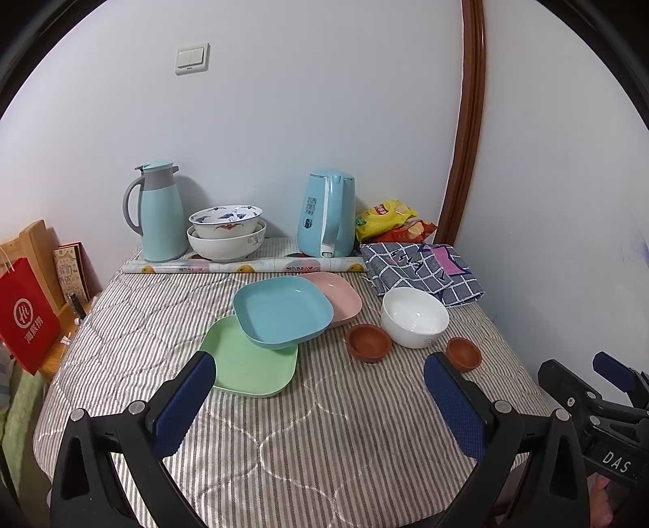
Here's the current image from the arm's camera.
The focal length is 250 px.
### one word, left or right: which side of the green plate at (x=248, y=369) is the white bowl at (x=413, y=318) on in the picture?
Right.

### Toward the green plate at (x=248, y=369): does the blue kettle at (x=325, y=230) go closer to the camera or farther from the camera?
Closer.

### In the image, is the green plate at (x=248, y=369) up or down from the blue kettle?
Down.

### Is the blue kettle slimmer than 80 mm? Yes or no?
No.

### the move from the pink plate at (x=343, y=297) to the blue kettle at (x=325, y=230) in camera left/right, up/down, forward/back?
Left: 35 mm / up: 138 mm / forward: 28 mm.

